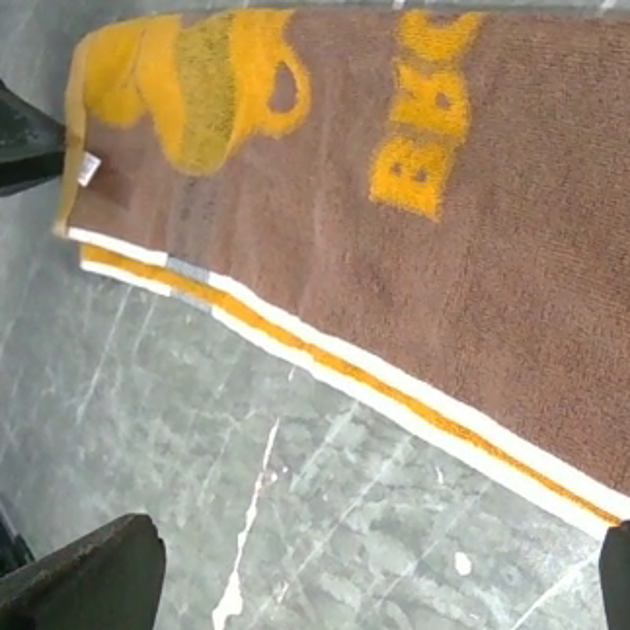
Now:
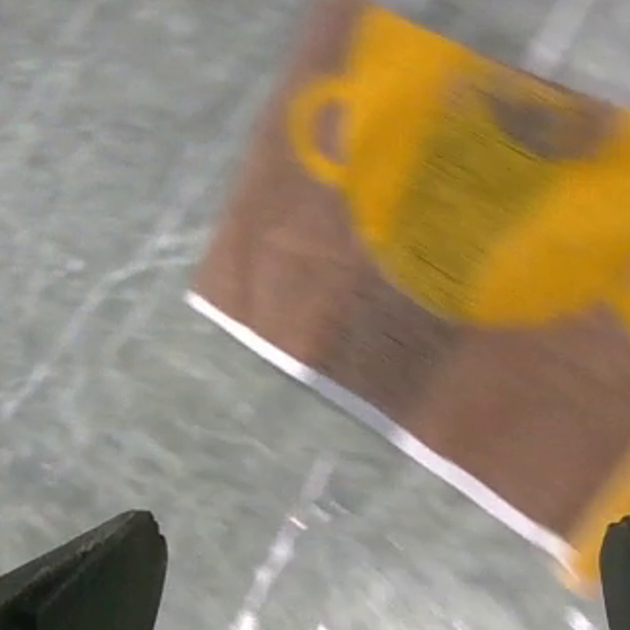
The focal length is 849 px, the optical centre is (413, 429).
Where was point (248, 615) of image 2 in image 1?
[234, 575]
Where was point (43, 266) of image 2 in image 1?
[91, 282]
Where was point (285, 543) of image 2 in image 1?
[255, 507]
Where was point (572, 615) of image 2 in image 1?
[457, 557]
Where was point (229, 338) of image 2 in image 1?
[205, 324]
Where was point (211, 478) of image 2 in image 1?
[203, 454]
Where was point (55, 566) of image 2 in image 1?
on the gripper
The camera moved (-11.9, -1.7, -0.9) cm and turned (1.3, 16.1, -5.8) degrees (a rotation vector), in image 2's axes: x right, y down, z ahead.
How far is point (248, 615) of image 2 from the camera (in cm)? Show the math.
Match in image 1: (234, 575)
Lens distortion: small
Without the rotation = (234, 575) rotated by (-1.3, -16.1, 5.8) degrees = (-57, 578)
Disparity in x = -57 - 248 = -305 px
Pixels from centre = -57 - 413 = -470 px
Depth = (focal length · move right - pixels from centre · move ahead) / disparity = (849 · (-11.9) - (-470) · (-0.9)) / (-305) = (-10103.1 - 423) / (-305) = -10526.1 / (-305) = 34.5 cm
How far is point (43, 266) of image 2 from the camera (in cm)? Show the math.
Match in image 1: (91, 282)
Lens distortion: small
Without the rotation = (91, 282) rotated by (-1.3, -16.1, 5.8) degrees = (-201, 229)
Disparity in x = -201 - 43 = -244 px
Pixels from centre = -201 - 413 = -614 px
Depth = (focal length · move right - pixels from centre · move ahead) / disparity = (849 · (-11.9) - (-614) · (-0.9)) / (-244) = (-10103.1 - 552.6) / (-244) = -10655.7 / (-244) = 43.7 cm
